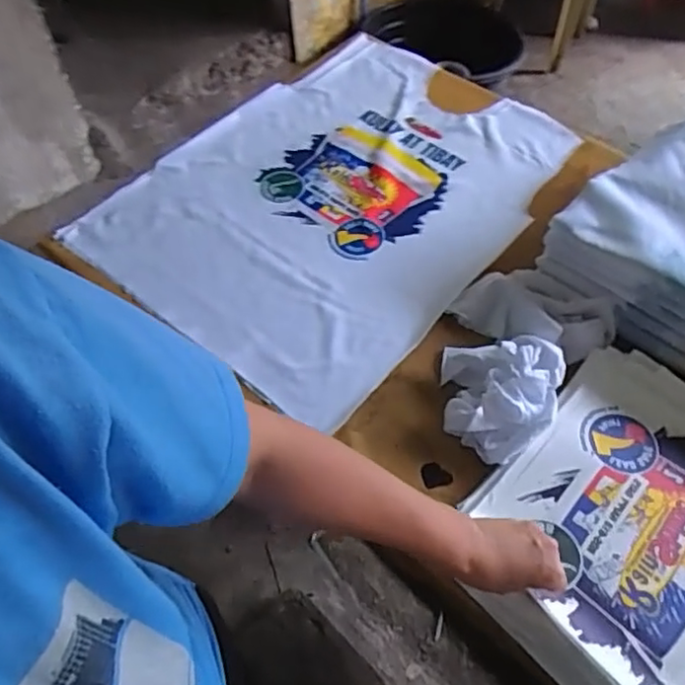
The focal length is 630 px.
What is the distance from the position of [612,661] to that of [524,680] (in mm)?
774

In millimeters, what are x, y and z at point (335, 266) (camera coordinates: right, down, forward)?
(-11, -107, 901)

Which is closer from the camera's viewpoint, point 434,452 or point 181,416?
point 181,416

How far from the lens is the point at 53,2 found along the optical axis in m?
2.17

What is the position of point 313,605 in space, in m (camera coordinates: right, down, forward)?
(-0.059, 0.529, 1.272)

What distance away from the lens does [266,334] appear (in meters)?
0.82

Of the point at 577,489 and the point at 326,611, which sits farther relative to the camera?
the point at 326,611

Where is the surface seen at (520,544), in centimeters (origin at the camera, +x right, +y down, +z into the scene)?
(15.0, 17.0, 53.2)

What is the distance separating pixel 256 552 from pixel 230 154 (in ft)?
2.74

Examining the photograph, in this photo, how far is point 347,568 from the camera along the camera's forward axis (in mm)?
1375

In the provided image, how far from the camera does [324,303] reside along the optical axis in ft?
2.81

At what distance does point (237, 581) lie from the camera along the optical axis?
4.363 ft

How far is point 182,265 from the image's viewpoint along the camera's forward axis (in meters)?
0.88

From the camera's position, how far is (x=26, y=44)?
164.8 centimetres

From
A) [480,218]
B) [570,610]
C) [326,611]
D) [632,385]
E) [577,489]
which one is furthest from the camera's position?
[326,611]

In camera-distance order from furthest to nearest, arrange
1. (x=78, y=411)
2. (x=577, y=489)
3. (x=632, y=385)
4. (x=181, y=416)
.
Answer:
(x=632, y=385) > (x=577, y=489) > (x=181, y=416) > (x=78, y=411)

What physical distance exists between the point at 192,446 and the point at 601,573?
508mm

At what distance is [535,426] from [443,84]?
2.268 ft

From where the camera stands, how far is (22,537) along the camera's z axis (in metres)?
0.20

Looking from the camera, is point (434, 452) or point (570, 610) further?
point (434, 452)

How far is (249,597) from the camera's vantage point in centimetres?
130.8

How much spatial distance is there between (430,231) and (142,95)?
1.62m

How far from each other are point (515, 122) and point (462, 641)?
1.01 meters
